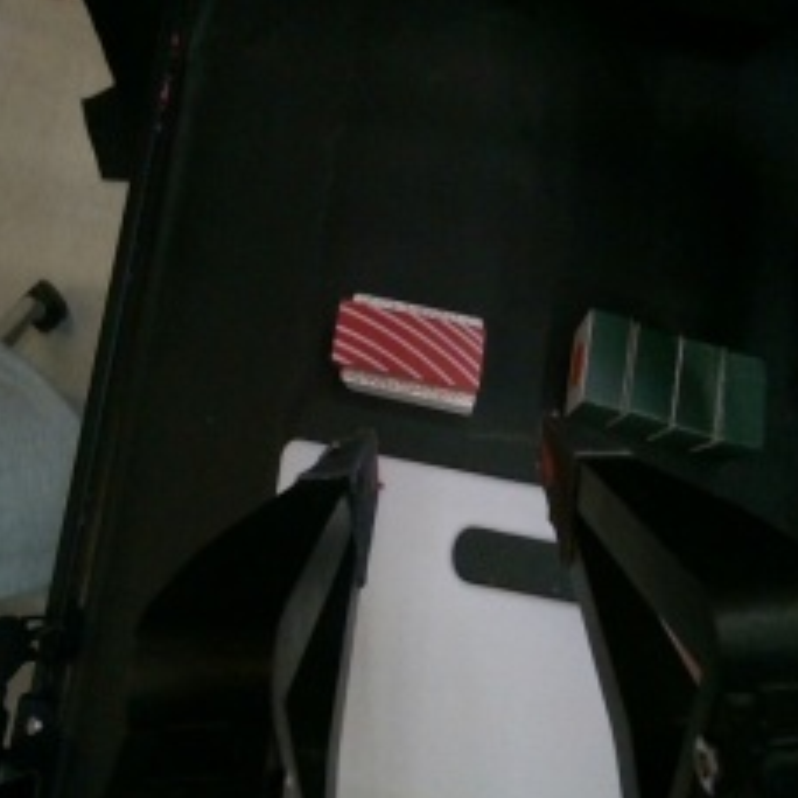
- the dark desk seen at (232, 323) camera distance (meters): 0.314
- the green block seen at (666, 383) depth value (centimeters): 27.1
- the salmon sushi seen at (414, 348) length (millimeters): 75
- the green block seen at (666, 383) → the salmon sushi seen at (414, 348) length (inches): 5.0
